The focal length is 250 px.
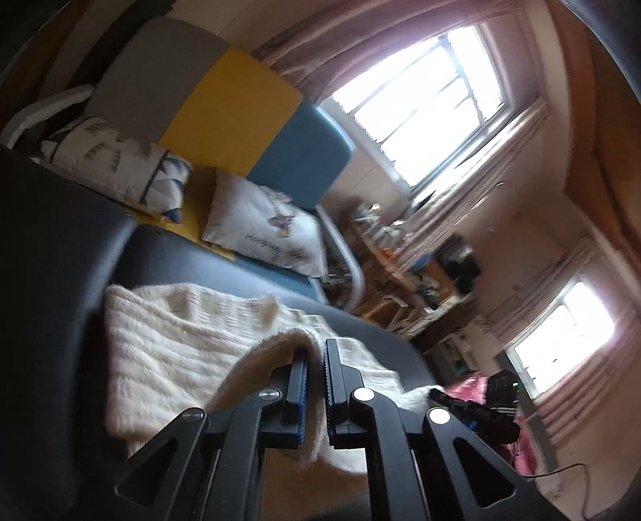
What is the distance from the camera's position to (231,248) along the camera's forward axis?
0.735m

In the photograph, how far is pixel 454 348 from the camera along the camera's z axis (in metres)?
2.429

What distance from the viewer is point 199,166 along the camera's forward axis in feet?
2.533

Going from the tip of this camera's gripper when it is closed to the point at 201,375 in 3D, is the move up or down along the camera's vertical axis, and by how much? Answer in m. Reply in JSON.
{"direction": "down", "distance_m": 0.056}

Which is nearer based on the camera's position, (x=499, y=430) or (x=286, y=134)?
(x=499, y=430)

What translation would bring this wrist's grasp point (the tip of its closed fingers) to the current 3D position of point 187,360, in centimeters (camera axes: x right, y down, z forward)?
(-11.9, 4.1, 6.8)

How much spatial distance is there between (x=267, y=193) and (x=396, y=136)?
1.058 meters

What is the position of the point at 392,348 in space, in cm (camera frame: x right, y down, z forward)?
(22.6, 20.3, 67.5)

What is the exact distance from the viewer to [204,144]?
73.1 cm

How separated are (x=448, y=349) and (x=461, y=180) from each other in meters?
1.891

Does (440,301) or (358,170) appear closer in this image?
(358,170)

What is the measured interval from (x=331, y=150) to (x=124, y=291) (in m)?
1.016

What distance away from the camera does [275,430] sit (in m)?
0.066

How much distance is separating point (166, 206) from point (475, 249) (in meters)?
3.063

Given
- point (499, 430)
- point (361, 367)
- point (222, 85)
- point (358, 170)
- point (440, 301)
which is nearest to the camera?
point (499, 430)

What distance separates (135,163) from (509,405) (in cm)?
92.6

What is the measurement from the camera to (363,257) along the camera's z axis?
154.0cm

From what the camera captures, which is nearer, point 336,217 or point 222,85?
point 222,85

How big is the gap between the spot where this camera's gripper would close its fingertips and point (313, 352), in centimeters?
2.5

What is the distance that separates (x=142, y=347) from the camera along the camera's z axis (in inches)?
6.54

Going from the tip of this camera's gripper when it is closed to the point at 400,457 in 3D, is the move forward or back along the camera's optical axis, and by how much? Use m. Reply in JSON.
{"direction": "back", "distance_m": 0.083}

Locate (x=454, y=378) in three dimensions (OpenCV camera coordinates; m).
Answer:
(1.546, 1.117, 2.271)

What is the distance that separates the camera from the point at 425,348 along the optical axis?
8.763 feet

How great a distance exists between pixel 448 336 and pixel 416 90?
8.203 ft

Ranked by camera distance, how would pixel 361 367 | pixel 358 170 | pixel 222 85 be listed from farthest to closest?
pixel 358 170 > pixel 222 85 > pixel 361 367

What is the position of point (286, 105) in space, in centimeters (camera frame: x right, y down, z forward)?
(-11.0, -66.4, 77.3)

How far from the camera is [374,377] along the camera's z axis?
0.437 meters
